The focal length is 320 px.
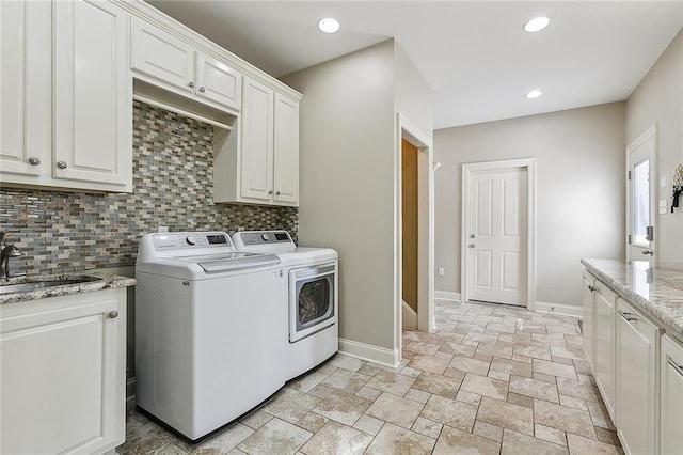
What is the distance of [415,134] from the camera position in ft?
10.00

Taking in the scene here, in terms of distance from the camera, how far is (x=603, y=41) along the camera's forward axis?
2.60 m

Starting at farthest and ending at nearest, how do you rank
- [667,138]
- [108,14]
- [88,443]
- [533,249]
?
[533,249]
[667,138]
[108,14]
[88,443]

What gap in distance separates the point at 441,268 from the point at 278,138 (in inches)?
129

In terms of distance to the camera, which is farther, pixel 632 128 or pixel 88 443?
pixel 632 128

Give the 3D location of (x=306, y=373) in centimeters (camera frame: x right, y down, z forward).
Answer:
(-27, 113, 248)

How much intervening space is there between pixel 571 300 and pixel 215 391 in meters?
4.32

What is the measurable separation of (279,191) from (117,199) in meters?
1.19

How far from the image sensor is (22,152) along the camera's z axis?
1.44 metres

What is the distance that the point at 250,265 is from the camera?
74.7 inches

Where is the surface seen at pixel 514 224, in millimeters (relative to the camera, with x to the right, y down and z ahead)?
(2416, -37, 4449)

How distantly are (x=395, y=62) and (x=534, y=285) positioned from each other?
3437mm

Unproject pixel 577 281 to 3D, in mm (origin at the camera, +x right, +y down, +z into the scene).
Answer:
(3007, 686, 4062)

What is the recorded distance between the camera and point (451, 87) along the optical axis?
3.49 metres

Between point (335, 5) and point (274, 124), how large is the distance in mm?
1009

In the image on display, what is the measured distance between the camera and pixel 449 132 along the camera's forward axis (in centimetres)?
489

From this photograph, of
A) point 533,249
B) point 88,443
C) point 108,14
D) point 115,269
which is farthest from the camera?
point 533,249

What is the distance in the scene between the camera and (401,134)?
2883 mm

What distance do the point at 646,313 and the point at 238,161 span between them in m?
2.49

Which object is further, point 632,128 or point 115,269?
point 632,128

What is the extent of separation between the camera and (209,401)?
1692mm

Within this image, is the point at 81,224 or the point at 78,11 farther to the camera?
the point at 81,224

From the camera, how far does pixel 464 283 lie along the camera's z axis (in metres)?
4.70
